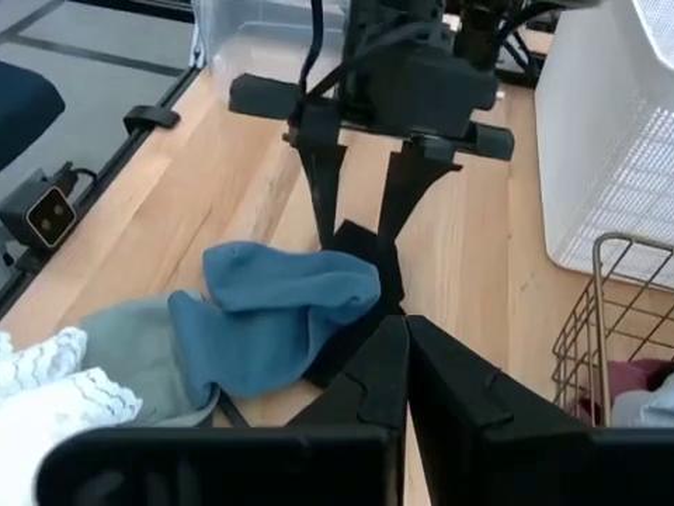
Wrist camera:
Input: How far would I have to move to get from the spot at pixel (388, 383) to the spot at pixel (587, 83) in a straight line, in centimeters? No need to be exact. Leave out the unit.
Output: 44
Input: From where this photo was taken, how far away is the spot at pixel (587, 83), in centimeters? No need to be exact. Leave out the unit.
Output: 41
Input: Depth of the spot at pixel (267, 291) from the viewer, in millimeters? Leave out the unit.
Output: 371
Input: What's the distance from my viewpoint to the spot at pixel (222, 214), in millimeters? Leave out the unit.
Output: 470
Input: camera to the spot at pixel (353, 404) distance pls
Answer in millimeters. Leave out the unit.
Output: 64
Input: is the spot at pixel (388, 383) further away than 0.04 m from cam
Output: Yes
